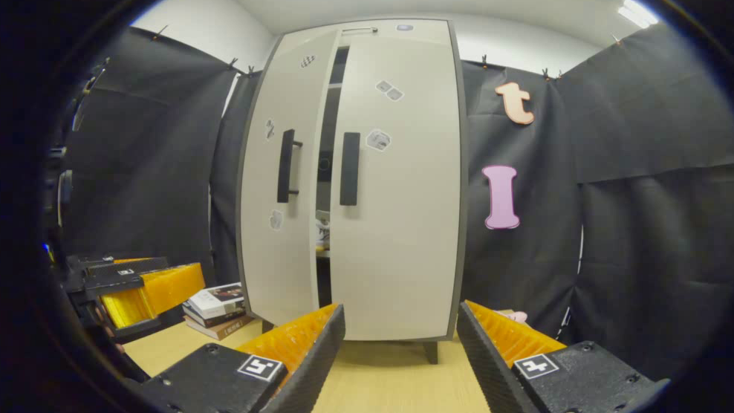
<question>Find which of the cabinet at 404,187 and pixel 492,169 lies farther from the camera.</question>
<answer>pixel 492,169</answer>
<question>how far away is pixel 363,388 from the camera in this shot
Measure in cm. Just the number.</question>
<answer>37.1</answer>
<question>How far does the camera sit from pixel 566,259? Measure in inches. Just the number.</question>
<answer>33.2</answer>
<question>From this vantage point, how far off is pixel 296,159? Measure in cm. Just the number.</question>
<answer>41.2</answer>
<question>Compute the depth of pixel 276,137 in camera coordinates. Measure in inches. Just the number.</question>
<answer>17.9</answer>
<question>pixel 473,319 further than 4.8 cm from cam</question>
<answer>yes</answer>
